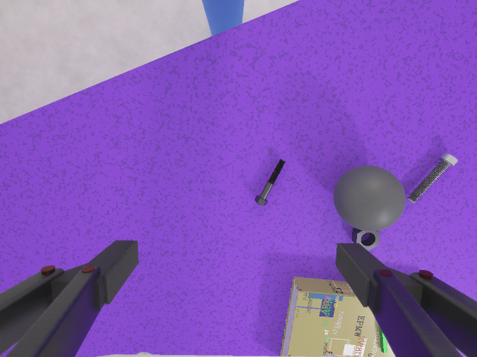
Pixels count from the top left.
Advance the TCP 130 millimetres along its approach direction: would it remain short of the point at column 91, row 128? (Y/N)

Y.

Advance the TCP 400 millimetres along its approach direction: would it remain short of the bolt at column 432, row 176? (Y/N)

N.

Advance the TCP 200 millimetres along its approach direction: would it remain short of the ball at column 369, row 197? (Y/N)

N.

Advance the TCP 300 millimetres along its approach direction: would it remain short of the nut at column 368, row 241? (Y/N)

N.

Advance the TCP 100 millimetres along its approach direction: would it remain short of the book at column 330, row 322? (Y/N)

Y.

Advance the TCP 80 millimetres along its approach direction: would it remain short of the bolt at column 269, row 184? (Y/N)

Y.

